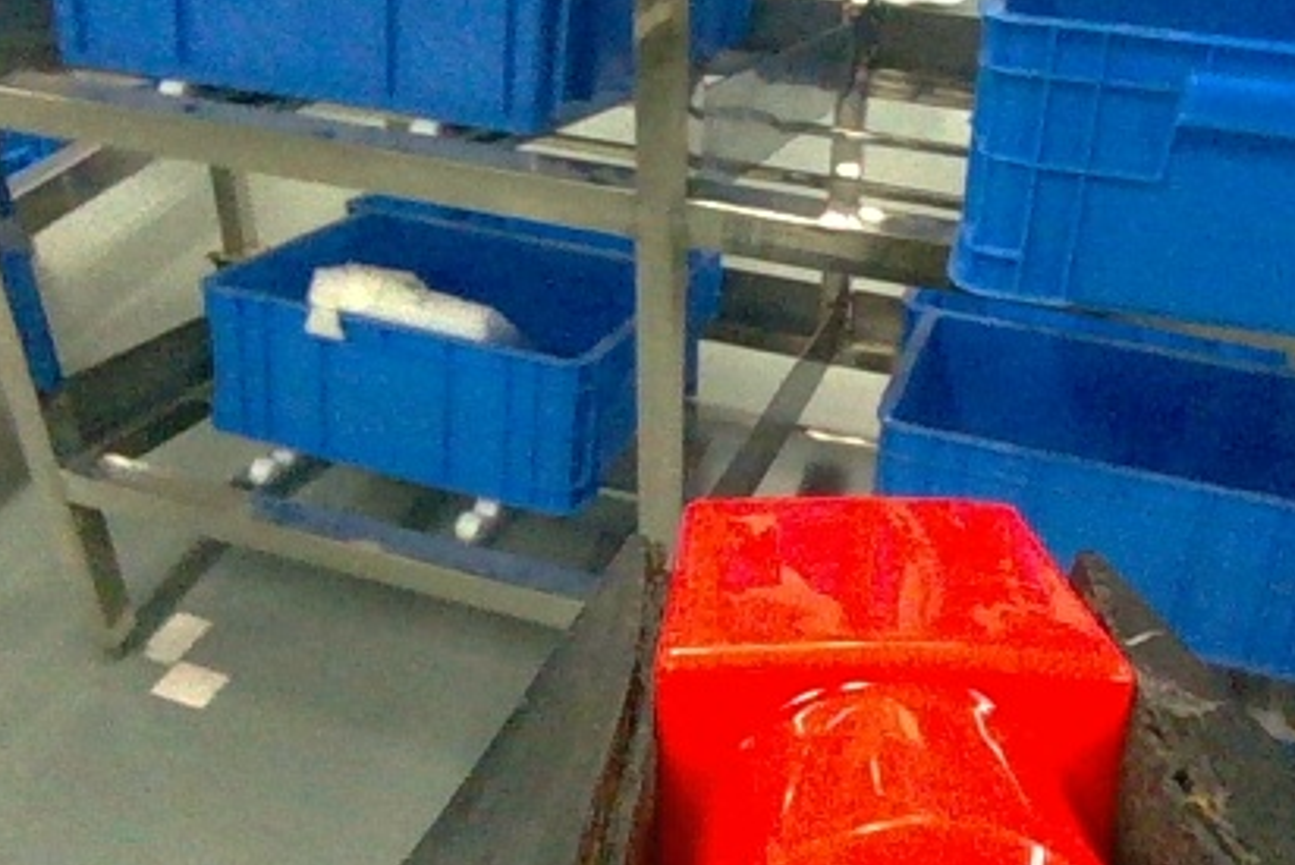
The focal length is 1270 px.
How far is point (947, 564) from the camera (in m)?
0.09
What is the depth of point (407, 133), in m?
0.97
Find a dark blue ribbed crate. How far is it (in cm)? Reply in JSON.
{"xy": [523, 429], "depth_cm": 120.3}
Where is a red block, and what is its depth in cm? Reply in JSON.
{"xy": [894, 699], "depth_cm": 7.8}
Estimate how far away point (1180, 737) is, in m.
0.08
